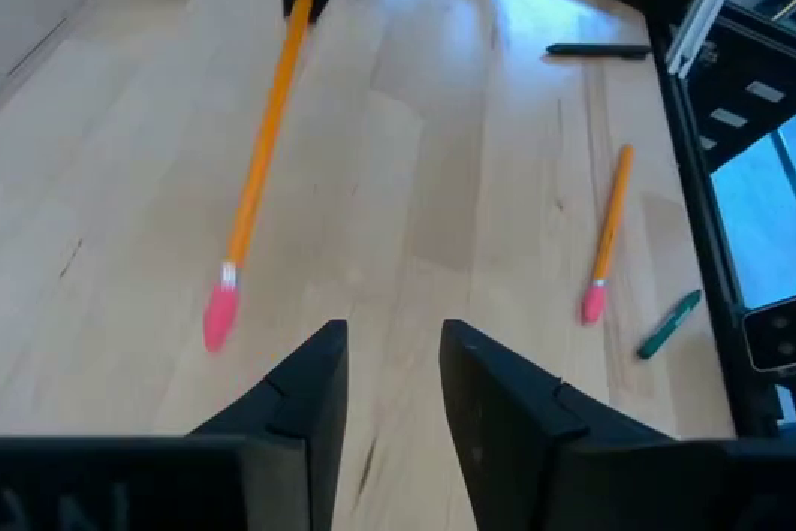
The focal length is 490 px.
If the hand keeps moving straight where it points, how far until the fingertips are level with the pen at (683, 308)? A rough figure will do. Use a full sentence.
Ignoring sideways offset, the pen at (683, 308) is ahead of the fingertips along the tool axis by 8 in.

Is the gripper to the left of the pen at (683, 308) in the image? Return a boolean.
true

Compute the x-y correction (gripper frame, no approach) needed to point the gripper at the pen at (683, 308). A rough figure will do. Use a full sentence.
The in-plane displacement from the gripper axis to the pen at (683, 308) amounts to 9 in to the right and 3 in down.

